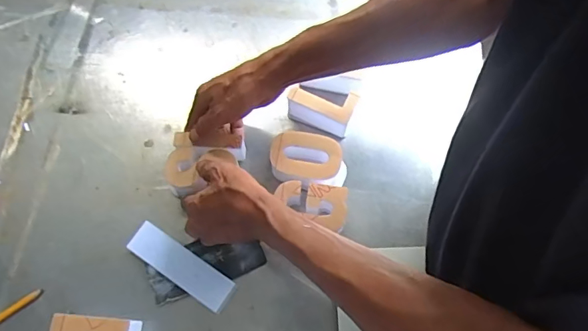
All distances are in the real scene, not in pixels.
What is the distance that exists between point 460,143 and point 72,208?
0.462 m

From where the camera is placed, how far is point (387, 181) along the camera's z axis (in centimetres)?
59.8

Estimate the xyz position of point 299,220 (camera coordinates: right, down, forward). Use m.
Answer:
(0.005, 0.050, 0.422)

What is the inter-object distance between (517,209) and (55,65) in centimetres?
61.2

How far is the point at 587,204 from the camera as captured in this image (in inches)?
9.59

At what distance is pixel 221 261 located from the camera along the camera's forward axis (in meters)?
0.554

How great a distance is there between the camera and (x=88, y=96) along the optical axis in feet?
2.064

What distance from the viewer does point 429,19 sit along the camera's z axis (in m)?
0.430

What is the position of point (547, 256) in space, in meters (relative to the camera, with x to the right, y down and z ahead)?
(0.153, 0.055, 0.280)

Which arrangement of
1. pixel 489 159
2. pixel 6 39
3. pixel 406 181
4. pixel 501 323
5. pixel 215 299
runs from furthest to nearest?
pixel 6 39 → pixel 406 181 → pixel 215 299 → pixel 489 159 → pixel 501 323

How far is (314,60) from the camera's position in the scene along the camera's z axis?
0.479 metres

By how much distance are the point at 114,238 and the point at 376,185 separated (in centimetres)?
33.3

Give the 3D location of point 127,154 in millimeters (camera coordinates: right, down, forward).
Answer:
(-215, -14, 603)

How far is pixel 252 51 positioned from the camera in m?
0.686

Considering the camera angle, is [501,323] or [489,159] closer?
[501,323]

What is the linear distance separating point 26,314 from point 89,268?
82 mm

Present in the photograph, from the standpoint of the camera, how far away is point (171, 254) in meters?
0.552

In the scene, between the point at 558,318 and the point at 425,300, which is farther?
the point at 425,300

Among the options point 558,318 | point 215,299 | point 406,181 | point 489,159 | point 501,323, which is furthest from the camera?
point 406,181

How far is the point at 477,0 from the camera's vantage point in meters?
0.412

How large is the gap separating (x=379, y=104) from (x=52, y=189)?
0.429 metres

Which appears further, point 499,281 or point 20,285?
point 20,285

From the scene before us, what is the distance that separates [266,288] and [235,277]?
0.038 metres
